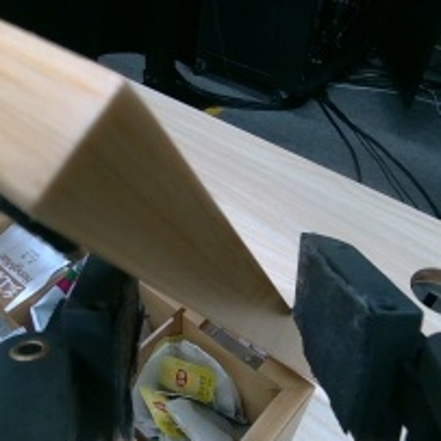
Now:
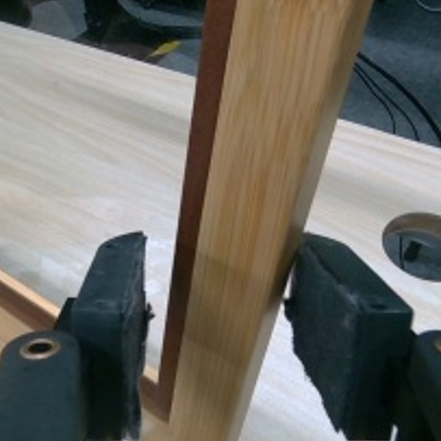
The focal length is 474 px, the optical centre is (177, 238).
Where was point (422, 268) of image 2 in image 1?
[436, 307]
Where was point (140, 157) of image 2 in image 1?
[232, 196]
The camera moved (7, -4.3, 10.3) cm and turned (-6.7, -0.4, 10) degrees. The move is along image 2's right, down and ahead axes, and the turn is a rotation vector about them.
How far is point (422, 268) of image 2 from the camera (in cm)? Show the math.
In image 1: (436, 307)
Lens distortion: small
Without the rotation = (436, 307) rotated by (6.7, 0.4, -10) degrees = (442, 205)
Shift in y = 205 - 268 = -63 px
Pixels from centre = 205 - 238 = -33 px
Depth = (focal length × move down - pixels from centre × move ahead) / shift = (474 × (-4.3) - (-33) × 10.3) / (-63) = (-2038.2 - (-339.9)) / (-63) = -1698.3 / (-63) = 27.0 cm
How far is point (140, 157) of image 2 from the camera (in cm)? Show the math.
In image 1: (232, 196)
Lens distortion: small
Without the rotation = (232, 196) rotated by (6.7, 0.4, -10) degrees = (223, 130)
Shift in x = 223 - 140 = 83 px
Pixels from centre = 223 - 177 = 46 px
Depth = (focal length × move right - pixels from centre × move ahead) / shift = (474 × 7 - 46 × 10.3) / 83 = (3318 - 473.8) / 83 = 2844.2 / 83 = 34.3 cm
